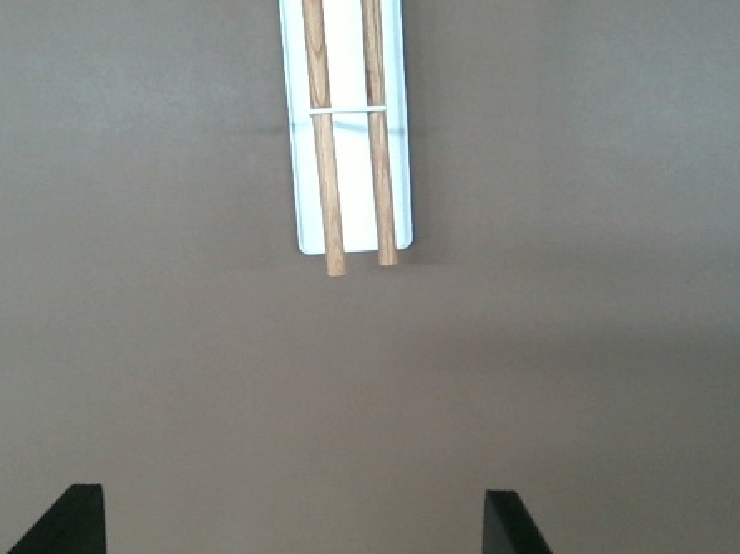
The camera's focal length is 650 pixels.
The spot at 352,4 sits 562 millimetres from the camera.
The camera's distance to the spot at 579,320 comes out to 620 millimetres.
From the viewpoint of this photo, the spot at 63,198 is 599 millimetres away.
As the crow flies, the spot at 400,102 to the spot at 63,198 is 330 millimetres.
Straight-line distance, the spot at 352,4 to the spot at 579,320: 357 millimetres.
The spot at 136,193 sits 598 millimetres from the camera.
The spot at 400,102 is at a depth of 580 millimetres.
